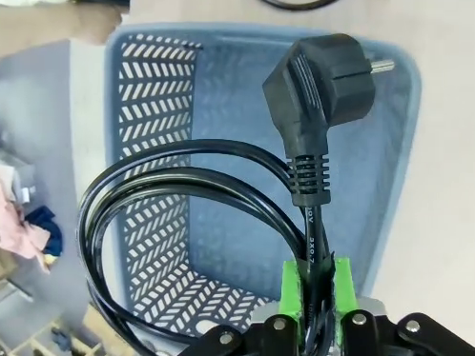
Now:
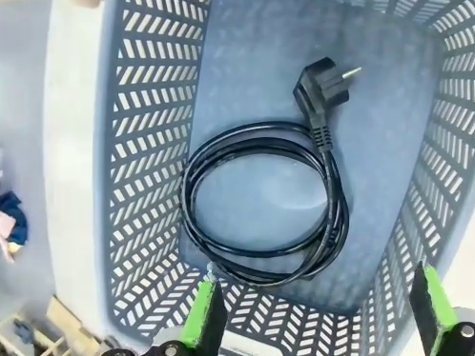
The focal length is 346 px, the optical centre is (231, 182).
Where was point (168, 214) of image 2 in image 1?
[175, 232]
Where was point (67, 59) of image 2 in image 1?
[90, 79]
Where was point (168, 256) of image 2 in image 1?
[179, 266]
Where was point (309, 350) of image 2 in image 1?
hidden
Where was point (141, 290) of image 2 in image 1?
[156, 295]
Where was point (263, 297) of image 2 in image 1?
[259, 299]
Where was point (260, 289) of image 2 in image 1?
[257, 293]
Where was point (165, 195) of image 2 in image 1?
[171, 218]
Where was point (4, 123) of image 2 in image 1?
[34, 141]
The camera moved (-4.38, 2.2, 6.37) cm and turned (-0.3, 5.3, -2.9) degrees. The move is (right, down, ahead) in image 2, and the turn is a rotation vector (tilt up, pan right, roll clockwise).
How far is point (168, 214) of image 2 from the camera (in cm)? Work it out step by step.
In image 1: (175, 232)
Lens distortion: small
With the camera's turn undone = (175, 232) rotated by (0.3, -5.3, 2.9) degrees = (139, 227)
Disparity in x = 139 - 168 = -29 px
Pixels from centre = 139 - 231 = -92 px
Depth = (focal length × move right - pixels from centre × move ahead) / disparity = (346 × (-4.38) - (-92) × 6.37) / (-29) = (-1515.48 - (-586.04)) / (-29) = -929.44 / (-29) = 32.0 cm
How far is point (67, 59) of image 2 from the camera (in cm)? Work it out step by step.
In image 1: (90, 79)
Lens distortion: too large to triangulate
Estimated depth ≈ 145.3 cm
